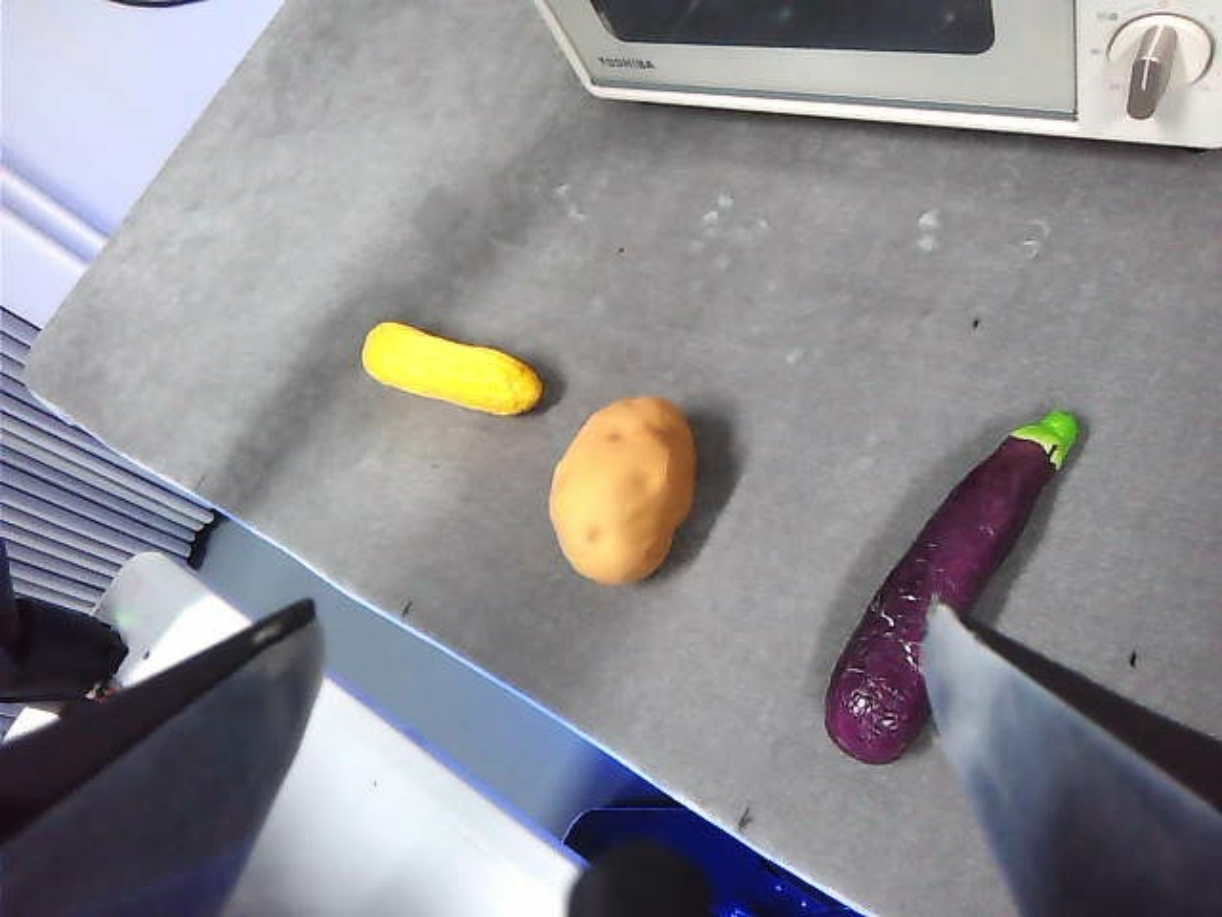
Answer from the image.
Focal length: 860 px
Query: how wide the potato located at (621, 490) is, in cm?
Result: 7 centimetres
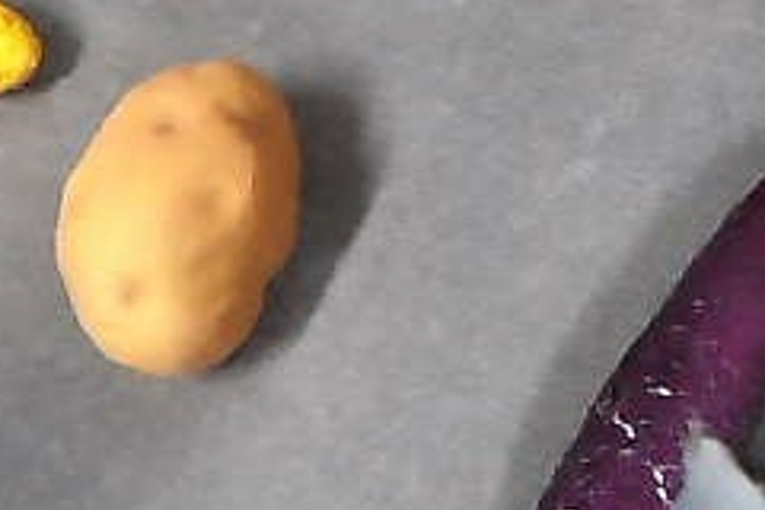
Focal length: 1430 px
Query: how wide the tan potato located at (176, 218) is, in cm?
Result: 6 centimetres
